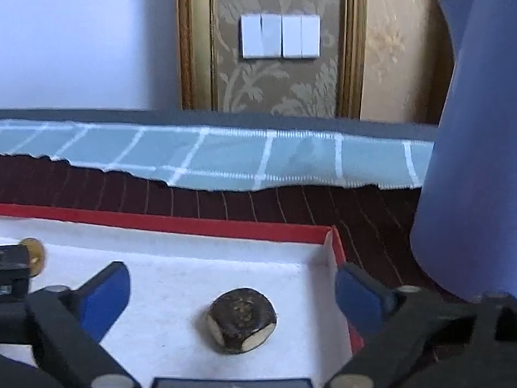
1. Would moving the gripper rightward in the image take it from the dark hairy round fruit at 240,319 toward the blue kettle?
yes
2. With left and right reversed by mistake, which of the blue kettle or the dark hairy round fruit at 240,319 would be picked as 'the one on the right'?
the dark hairy round fruit
